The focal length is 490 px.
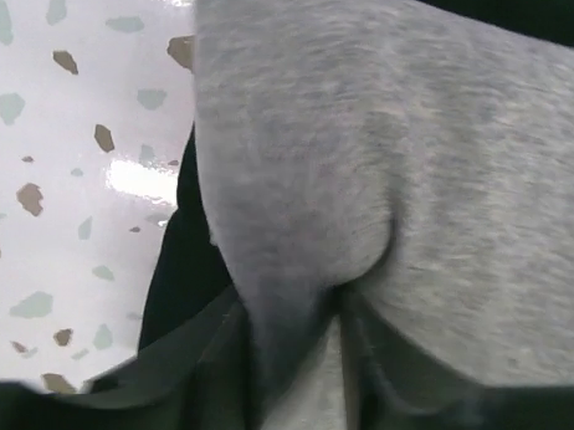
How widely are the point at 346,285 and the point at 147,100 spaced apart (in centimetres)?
15.1

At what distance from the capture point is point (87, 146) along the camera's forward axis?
24.4cm

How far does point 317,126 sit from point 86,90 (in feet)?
0.523

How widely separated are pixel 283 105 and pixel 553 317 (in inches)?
4.07

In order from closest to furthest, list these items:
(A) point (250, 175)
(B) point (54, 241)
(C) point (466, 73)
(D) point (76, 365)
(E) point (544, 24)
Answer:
(A) point (250, 175) → (C) point (466, 73) → (E) point (544, 24) → (B) point (54, 241) → (D) point (76, 365)

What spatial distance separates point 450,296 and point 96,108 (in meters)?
0.185

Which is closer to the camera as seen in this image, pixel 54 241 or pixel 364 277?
pixel 364 277

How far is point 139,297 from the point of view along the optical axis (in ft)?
0.893

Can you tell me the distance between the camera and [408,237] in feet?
0.439

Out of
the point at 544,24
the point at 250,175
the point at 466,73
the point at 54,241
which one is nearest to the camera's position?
the point at 250,175

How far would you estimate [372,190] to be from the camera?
125 millimetres

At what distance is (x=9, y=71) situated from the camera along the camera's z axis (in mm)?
232

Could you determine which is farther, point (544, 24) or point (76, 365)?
point (76, 365)

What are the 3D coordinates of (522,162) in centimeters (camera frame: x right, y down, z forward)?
(6.9, -1.6, 13.7)

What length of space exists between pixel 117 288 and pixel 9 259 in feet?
0.186

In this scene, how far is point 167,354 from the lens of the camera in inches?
3.36

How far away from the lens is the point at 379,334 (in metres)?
0.095

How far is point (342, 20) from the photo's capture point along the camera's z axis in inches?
4.83

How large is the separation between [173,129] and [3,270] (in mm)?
120

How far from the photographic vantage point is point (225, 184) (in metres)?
0.112

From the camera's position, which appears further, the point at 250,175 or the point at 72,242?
the point at 72,242

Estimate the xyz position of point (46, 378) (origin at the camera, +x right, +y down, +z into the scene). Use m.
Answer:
(-0.138, 0.094, 0.290)

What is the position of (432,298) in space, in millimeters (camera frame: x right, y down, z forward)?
(44, 25, 143)
